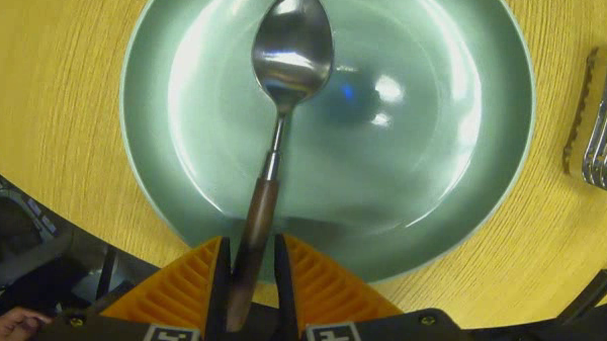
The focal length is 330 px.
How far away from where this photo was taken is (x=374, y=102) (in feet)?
0.53

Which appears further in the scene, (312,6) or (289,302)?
(312,6)

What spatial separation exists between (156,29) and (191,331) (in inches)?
5.97

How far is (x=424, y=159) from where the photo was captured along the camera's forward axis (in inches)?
6.60

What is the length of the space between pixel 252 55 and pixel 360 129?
0.07m

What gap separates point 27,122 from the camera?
0.18 meters

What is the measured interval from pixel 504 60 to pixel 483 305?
18.6cm

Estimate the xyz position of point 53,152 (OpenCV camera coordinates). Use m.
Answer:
(-0.175, -0.006, 0.186)

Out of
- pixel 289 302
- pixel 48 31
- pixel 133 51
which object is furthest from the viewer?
pixel 48 31

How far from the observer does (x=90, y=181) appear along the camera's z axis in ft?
0.62

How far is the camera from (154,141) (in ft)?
0.53

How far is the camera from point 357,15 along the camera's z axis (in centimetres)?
14.9

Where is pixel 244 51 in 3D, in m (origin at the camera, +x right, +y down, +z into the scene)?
(-0.029, -0.069, 0.156)

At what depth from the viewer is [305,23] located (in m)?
0.14

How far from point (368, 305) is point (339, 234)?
80mm

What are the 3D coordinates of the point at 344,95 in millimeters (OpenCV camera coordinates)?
(21, -42, 161)

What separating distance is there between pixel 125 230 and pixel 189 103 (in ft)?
0.36

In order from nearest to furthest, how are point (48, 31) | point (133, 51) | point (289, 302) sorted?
point (289, 302) → point (133, 51) → point (48, 31)

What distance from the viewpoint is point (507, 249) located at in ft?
0.60

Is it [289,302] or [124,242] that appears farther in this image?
[124,242]

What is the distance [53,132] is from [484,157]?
271 mm

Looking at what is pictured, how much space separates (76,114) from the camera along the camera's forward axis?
0.18 metres
